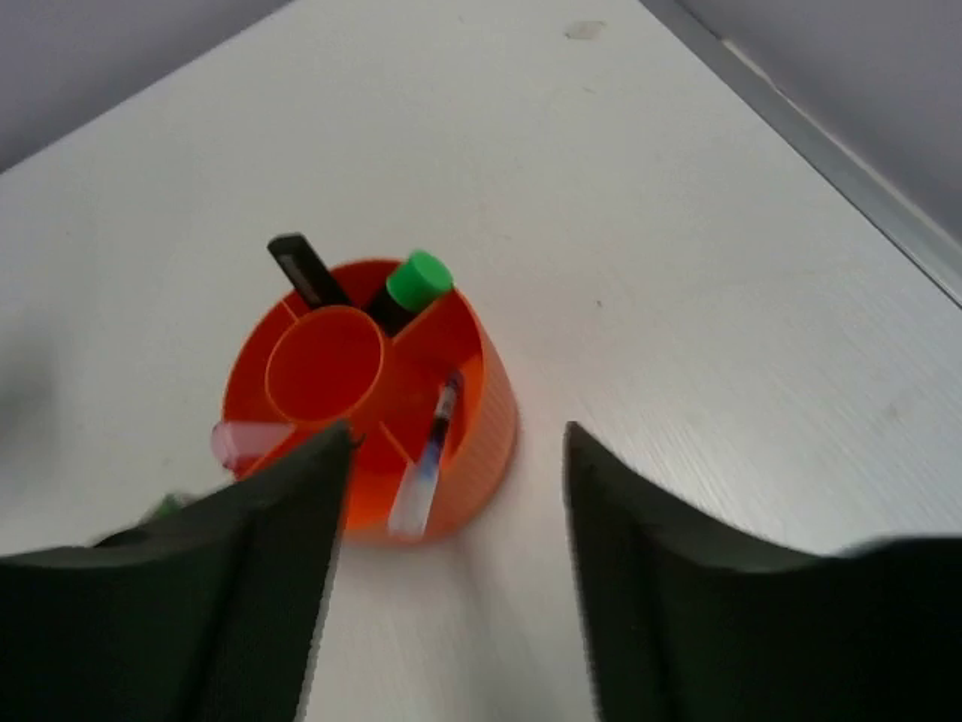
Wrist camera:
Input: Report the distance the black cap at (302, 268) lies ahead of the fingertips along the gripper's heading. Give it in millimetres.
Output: 153 millimetres
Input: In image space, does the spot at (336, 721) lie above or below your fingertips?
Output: below
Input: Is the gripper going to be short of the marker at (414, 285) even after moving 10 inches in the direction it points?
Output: nope
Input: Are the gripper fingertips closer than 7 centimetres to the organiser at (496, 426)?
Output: nope
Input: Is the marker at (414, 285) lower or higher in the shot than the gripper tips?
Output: higher
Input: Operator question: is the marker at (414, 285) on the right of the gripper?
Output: nope
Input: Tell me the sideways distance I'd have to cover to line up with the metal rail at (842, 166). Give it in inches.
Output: 9 inches to the right
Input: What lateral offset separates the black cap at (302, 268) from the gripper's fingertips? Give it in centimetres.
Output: 9 centimetres to the left
